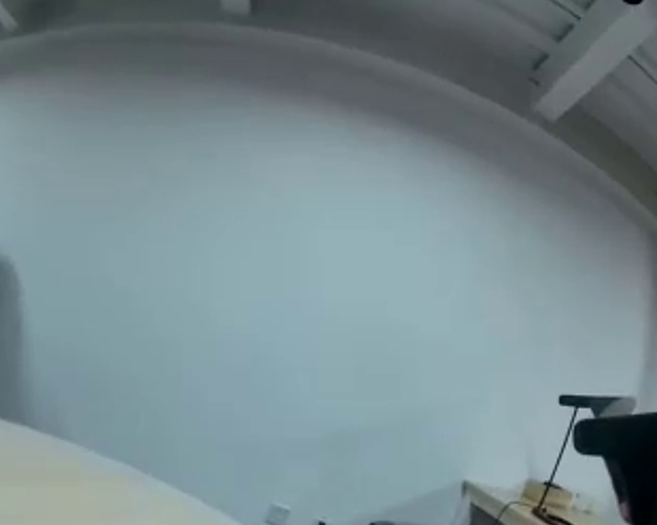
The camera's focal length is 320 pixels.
Query: Which of the two, the surface at [200, 419] or the surface at [524, 296], is further from the camera?
Result: the surface at [524, 296]
Query: Depth estimate for the surface at [551, 241], please. Use meters.
Result: 1.59 metres
Query: checking depth order, the surface at [251, 283] or the surface at [126, 98] nearer the camera?
Result: the surface at [251, 283]
